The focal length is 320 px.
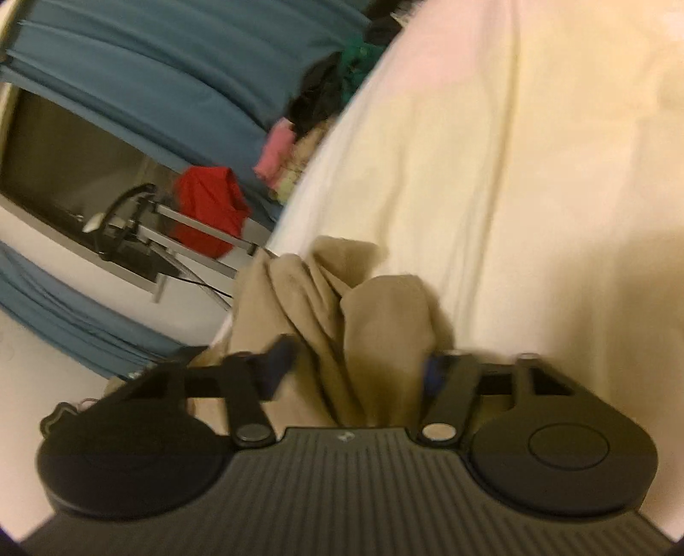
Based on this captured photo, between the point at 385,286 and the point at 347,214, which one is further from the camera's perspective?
the point at 347,214

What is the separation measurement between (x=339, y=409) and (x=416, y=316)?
0.044 metres

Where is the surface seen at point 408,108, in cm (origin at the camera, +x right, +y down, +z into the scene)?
(4.3, -11.1, 20.3)

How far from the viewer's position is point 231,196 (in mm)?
978

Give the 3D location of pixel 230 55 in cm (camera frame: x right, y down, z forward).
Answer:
(-46.2, -83.4, 99.6)

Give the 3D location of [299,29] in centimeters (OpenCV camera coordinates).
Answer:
(-19.4, -95.3, 101.0)

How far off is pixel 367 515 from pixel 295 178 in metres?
0.990

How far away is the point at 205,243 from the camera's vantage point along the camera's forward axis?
3.390ft

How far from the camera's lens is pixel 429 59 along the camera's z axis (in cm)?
20.6

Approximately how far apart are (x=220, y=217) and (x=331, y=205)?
34.82 inches

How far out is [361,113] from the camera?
258 mm

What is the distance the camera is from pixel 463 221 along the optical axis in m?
0.134

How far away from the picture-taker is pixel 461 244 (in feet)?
0.428

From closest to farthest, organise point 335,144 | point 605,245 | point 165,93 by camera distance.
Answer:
point 605,245, point 335,144, point 165,93

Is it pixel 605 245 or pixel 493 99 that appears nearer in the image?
pixel 605 245

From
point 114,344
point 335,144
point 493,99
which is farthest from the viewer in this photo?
point 114,344

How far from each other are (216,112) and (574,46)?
1253 millimetres

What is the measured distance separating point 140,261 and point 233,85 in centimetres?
107.5

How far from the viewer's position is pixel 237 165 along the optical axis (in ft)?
3.808

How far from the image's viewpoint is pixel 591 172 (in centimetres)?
8.8

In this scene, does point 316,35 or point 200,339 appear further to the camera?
point 200,339

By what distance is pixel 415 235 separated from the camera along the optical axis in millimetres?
156

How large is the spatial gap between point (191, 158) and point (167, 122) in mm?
191
